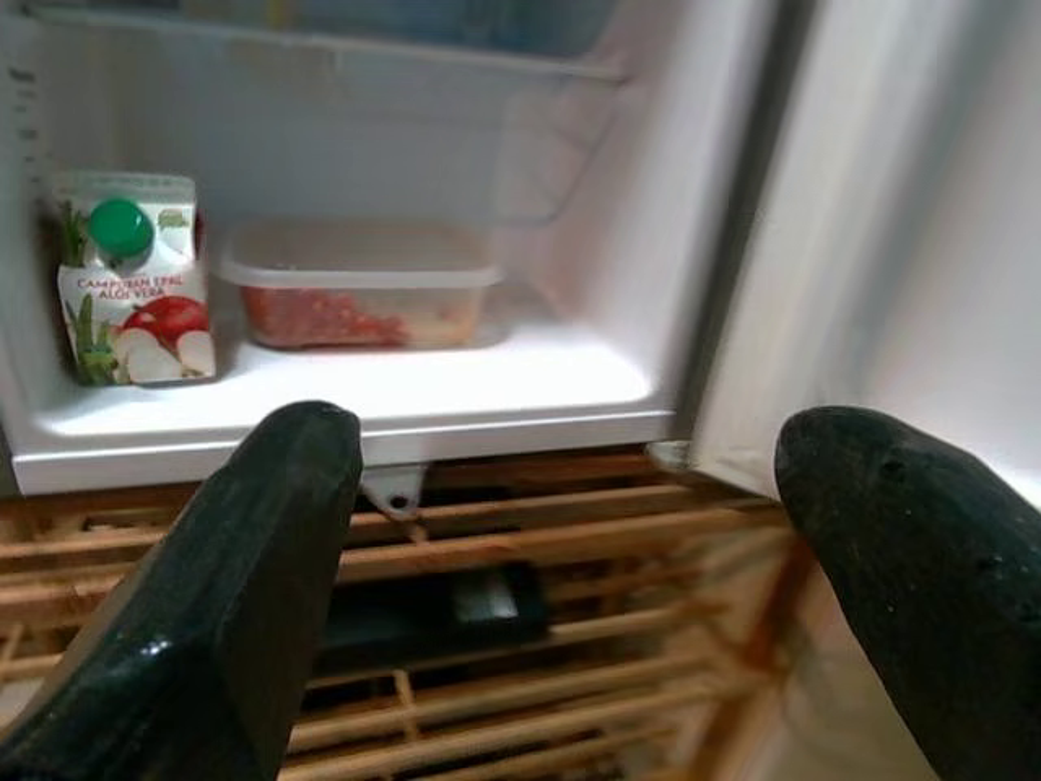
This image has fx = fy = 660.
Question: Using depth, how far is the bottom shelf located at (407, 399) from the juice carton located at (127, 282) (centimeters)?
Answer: 15.6 cm.

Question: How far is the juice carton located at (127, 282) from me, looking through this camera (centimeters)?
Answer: 32.8 cm.

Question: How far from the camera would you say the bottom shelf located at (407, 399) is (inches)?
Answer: 15.4 in.

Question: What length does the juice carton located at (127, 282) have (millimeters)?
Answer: 111 mm.

